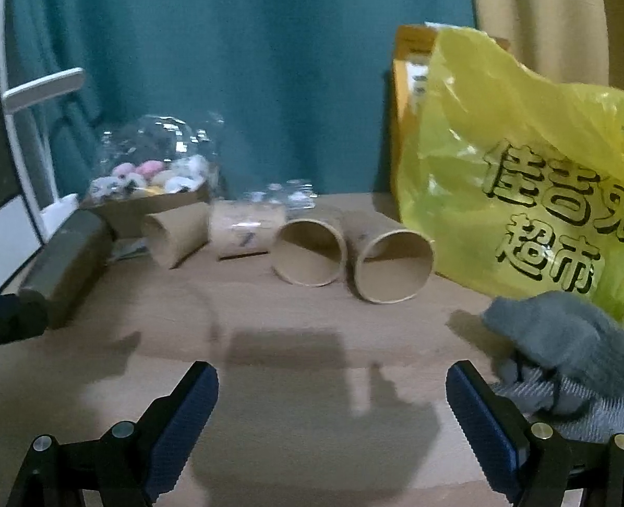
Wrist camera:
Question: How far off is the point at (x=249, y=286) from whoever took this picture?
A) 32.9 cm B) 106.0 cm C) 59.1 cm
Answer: A) 32.9 cm

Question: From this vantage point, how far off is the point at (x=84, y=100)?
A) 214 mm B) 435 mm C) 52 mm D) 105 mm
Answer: B) 435 mm

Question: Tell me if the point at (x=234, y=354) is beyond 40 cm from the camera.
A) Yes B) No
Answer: B) No

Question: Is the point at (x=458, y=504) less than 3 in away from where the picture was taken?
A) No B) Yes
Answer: A) No

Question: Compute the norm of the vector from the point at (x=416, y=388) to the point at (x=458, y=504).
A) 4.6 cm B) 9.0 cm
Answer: B) 9.0 cm

